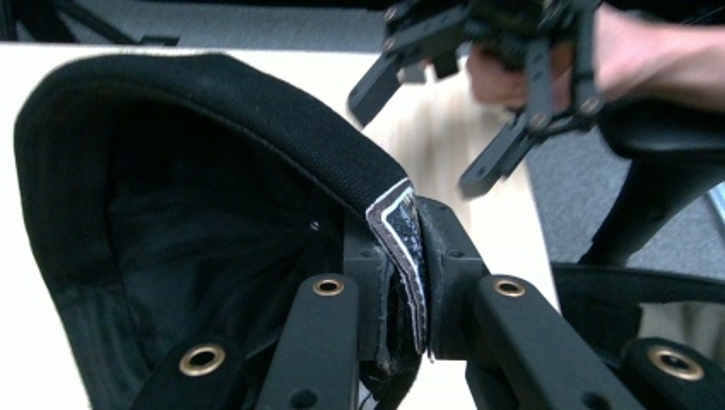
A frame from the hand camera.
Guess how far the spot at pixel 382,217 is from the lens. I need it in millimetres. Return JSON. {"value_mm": 83}
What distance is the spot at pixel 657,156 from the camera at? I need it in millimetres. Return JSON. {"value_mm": 287}
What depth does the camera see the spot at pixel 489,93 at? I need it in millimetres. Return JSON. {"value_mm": 231}
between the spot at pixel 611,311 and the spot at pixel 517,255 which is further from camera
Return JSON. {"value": "spot at pixel 611,311"}
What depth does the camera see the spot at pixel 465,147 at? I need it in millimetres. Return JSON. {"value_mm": 297}
